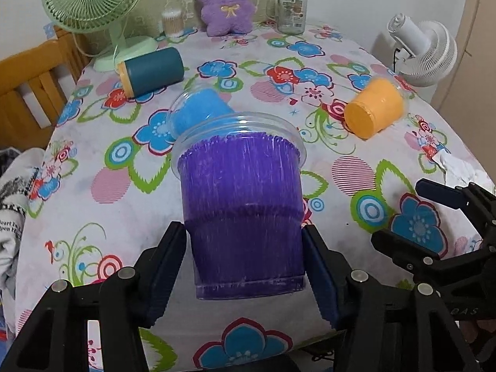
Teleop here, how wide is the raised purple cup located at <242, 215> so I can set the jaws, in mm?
56 mm
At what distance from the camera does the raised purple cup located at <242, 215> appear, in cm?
9.6 cm
